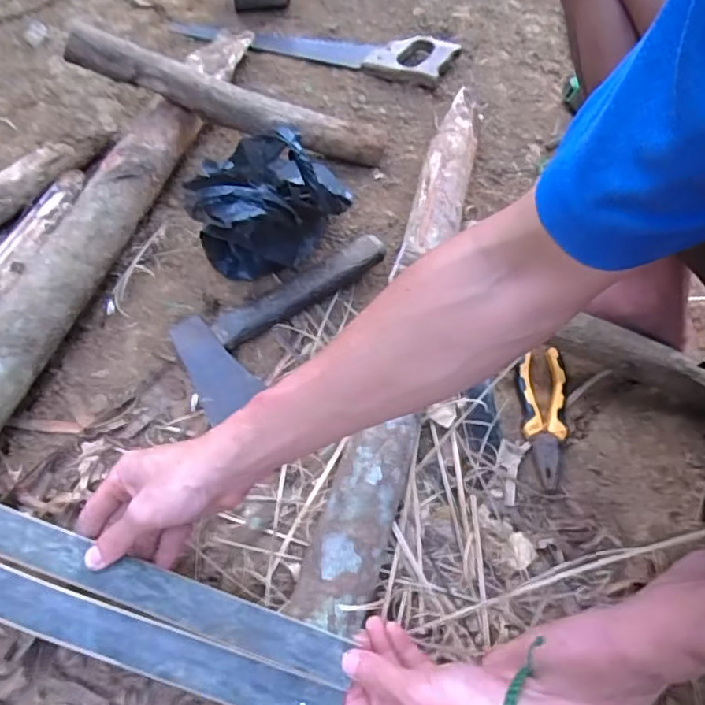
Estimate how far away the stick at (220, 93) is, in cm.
71.6
